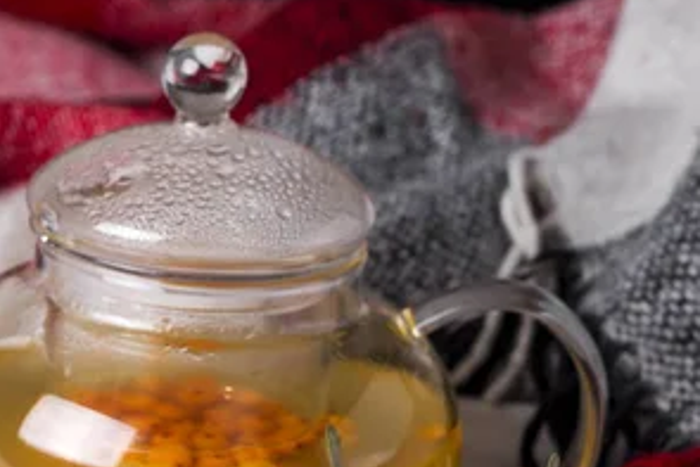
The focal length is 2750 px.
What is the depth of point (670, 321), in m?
0.873
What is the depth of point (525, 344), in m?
0.951
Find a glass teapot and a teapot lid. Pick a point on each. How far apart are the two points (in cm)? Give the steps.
Glass teapot: pixel (176, 361), depth ≈ 73.4 cm
Teapot lid: pixel (200, 186), depth ≈ 72.5 cm
Difference across the image ≈ 4.6 cm
Depth difference = 73.4 - 72.5 = 0.9 cm
Straight-line distance = √(difference across the image² + depth difference²) = √(4.6² + 0.9²) = 4.7 cm
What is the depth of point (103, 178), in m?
0.735
